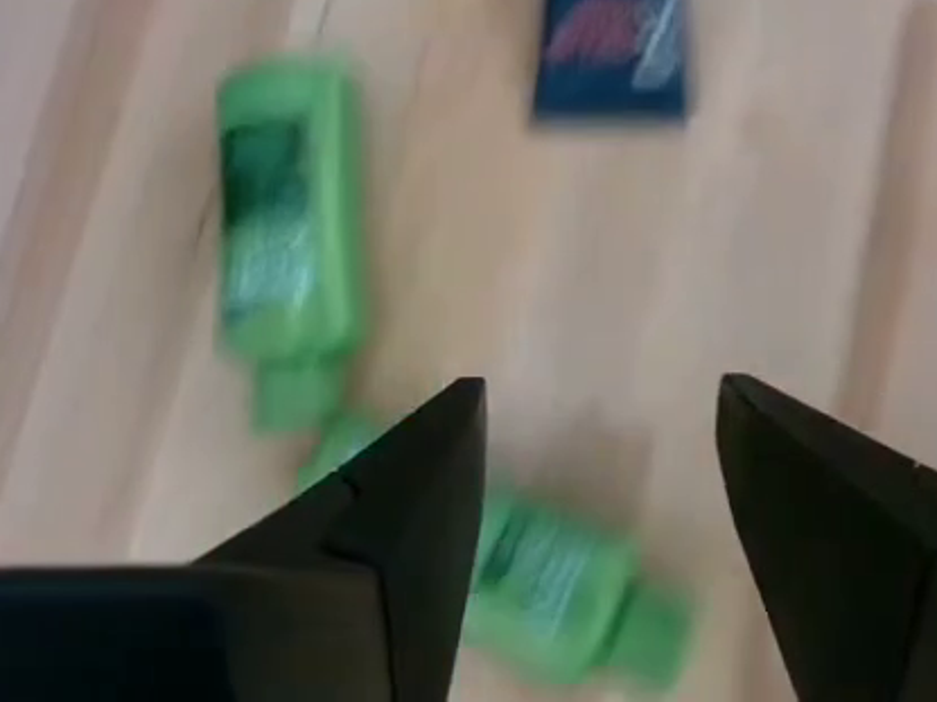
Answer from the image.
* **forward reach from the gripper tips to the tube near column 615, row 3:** 12.3 cm
